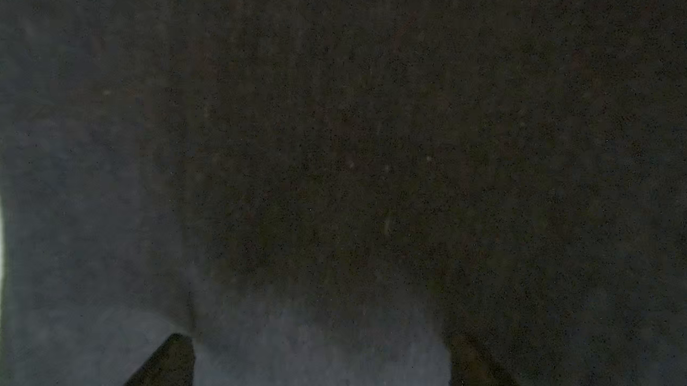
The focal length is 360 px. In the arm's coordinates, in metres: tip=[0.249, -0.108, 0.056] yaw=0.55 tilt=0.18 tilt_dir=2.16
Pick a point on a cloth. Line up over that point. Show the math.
Cloth: pixel (396, 86)
Going straight down, the gripper lands at: (319, 322)
Error right in the picture ≈ 0.019 m
Error up in the picture ≈ 0.065 m
Picture right, in the arm's axes = (cos(yaw), sin(yaw)) = (cos(0.55), sin(0.55)) = (0.853, 0.523)
Picture up, in the arm's axes = (-sin(yaw), cos(yaw)) = (-0.523, 0.853)
Move = error right * picture right + error up * picture up = 0.019 * (0.853, 0.523) + 0.065 * (-0.523, 0.853) = (-0.018, 0.065) m
New position = tip + move = (0.249, -0.108) + (-0.018, 0.065) = (0.231, -0.043) m
Length of the move = sqrt((-0.018)^2 + 0.065^2) = 0.067 m
Lined up already (within 0.02 m)? 0.067 >= 0.02, so no
